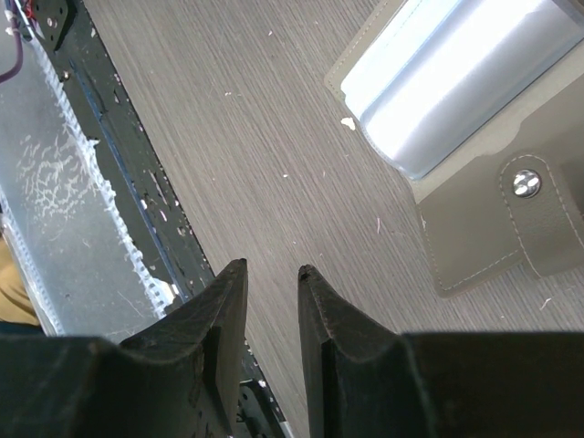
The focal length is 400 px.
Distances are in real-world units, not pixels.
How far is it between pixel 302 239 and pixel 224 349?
0.651ft

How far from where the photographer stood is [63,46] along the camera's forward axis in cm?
42.8

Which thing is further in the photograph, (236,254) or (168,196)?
(168,196)

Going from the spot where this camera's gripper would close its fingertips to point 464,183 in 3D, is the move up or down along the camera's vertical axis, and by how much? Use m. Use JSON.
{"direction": "up", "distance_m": 0.036}

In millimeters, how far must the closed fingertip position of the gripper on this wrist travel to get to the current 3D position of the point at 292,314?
172

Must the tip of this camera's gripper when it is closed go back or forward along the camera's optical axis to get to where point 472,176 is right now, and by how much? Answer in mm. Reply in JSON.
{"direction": "forward", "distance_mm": 34}

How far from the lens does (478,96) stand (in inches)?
7.17

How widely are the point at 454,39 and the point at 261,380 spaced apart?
30.6cm

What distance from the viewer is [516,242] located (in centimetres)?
14.5

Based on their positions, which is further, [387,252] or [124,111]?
[124,111]

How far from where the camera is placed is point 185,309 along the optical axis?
0.318ft

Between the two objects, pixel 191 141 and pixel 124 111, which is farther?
pixel 124 111

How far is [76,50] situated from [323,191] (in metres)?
0.338

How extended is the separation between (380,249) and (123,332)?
0.403 meters

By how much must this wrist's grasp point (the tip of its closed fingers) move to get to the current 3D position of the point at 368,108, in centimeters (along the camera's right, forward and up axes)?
(4.9, 6.7, 8.0)

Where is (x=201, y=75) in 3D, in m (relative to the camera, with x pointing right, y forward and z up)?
(-0.072, 0.310, 0.113)

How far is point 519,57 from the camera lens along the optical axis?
0.170 metres

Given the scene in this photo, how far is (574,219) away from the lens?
0.125 meters

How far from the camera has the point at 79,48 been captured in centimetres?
41.1

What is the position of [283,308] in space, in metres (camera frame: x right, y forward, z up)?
(-0.007, 0.317, -0.073)

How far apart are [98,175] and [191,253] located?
167mm

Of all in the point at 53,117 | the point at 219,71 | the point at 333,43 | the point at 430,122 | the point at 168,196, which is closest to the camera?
the point at 430,122

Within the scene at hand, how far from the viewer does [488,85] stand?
17.9 cm

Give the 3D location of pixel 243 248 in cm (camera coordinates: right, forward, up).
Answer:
(-4.1, 32.9, -2.5)

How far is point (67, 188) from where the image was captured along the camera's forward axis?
0.512 meters

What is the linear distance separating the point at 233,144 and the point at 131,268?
0.233 meters

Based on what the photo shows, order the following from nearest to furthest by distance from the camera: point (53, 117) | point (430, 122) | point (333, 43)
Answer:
point (430, 122)
point (333, 43)
point (53, 117)
